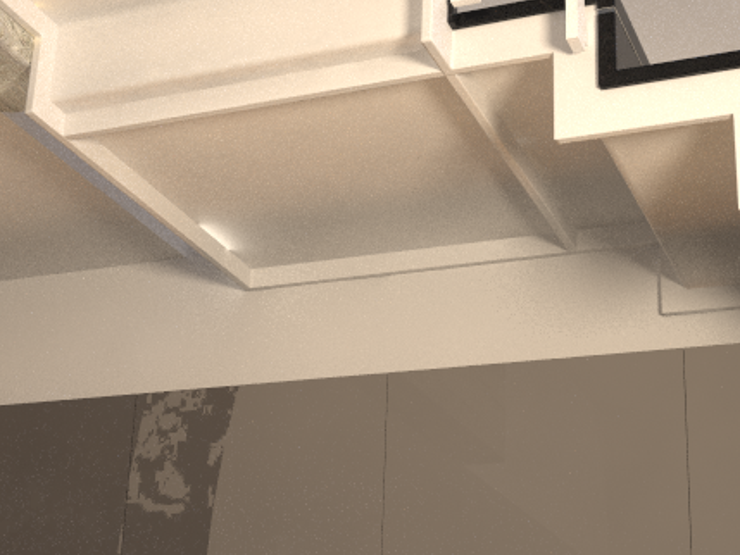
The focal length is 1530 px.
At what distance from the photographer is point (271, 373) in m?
3.71

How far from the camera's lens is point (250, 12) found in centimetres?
290

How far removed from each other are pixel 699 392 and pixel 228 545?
101cm

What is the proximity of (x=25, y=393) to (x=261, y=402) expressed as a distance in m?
0.97

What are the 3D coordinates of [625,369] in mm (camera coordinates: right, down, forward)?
(491, 179, 3000)

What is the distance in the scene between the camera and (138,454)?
3.34 m

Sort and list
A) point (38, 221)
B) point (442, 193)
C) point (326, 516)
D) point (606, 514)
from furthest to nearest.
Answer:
point (38, 221), point (442, 193), point (326, 516), point (606, 514)

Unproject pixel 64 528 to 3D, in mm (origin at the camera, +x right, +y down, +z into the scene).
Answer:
(-677, 557, 3342)

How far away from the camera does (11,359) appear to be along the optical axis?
158 inches

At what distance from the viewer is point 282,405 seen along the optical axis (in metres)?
3.25

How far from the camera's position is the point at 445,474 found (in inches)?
120

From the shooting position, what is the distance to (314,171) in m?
3.28

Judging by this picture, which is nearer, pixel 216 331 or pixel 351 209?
pixel 351 209

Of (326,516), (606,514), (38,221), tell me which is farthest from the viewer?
(38,221)

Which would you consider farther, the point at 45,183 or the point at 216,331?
the point at 216,331

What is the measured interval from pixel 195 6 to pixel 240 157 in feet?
1.28

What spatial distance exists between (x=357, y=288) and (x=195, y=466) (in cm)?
67

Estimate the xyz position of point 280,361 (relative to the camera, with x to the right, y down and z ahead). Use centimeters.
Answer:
(-22, 20, 371)

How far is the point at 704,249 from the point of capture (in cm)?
317

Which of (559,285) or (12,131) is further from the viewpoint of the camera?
(559,285)

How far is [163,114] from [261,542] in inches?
35.6

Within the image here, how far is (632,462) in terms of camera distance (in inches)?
115

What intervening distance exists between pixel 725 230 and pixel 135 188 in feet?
4.04
